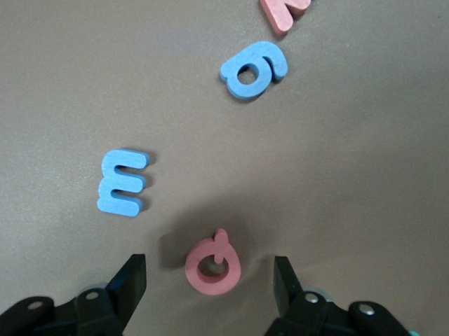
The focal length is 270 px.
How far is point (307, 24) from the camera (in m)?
0.145
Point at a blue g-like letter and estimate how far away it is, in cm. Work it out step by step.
Position in the image: (253, 68)
Opposite edges: (227, 88), (281, 51)
Apparent size = sqrt((281 - 227)^2 + (88 - 51)^2) = 65 px
Actual size ≈ 3.3 cm
Distance = focal length * actual size / apparent size = 270 * 3.3 / 65 = 13.7 cm
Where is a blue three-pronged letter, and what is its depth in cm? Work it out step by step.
Position in the image: (121, 182)
Opposite edges: (118, 214), (126, 149)
Apparent size = sqrt((126 - 118)^2 + (214 - 149)^2) = 65 px
Actual size ≈ 3.7 cm
Distance = focal length * actual size / apparent size = 270 * 3.7 / 65 = 15.4 cm
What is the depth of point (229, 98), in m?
0.150
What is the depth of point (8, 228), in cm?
16.0
